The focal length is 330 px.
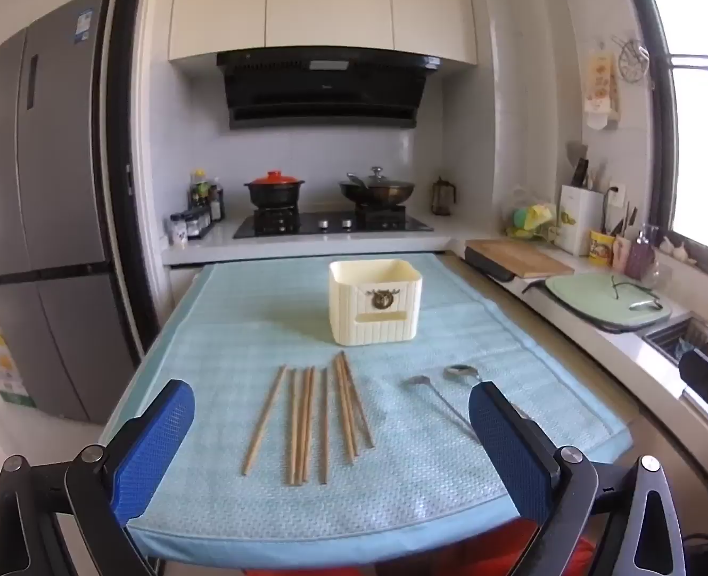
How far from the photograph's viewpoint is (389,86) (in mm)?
1260

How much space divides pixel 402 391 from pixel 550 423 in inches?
9.58

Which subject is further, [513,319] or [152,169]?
[152,169]

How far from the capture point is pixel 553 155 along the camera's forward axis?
1.026 meters

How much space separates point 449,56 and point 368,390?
51.63 inches

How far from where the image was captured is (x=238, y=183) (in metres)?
1.467

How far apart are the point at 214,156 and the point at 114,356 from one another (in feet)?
3.331

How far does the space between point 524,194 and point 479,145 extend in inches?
11.26

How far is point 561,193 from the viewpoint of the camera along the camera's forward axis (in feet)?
3.406

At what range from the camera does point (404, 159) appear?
157.7cm

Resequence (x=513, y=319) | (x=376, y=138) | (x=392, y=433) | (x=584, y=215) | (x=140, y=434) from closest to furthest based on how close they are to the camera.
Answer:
(x=140, y=434) < (x=392, y=433) < (x=513, y=319) < (x=584, y=215) < (x=376, y=138)

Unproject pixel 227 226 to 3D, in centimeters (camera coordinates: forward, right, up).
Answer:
(130.8, -53.6, 26.4)

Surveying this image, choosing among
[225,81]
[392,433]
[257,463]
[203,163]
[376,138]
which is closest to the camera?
[257,463]

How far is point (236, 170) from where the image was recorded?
4.727 ft

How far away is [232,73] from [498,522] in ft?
5.030

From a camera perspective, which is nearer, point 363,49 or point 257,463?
point 257,463

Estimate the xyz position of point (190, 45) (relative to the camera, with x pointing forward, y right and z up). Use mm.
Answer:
(876, -596, 924)

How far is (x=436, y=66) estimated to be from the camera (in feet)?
3.597

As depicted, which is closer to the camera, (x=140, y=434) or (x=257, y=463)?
(x=140, y=434)

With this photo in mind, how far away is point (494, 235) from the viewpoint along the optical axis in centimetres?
119.7

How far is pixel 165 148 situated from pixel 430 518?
128.9cm

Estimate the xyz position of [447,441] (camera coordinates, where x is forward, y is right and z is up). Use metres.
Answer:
(0.391, 0.127, -0.202)

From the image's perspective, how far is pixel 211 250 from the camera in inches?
39.78
